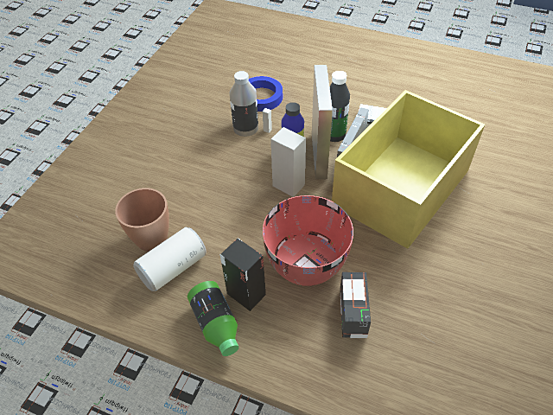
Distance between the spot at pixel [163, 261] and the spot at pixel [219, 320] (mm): 157
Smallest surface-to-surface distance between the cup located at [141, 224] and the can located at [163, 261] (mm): 13
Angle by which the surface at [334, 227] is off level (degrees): 74
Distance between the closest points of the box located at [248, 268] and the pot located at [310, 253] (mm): 27
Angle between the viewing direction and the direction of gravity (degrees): 40
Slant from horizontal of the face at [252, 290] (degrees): 90
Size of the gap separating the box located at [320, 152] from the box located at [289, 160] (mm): 29
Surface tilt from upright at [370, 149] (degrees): 0
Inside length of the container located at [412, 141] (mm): 247
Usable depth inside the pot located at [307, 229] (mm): 92
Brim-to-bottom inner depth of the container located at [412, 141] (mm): 127
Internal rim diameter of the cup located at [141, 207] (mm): 88
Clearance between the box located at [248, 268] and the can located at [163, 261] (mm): 78
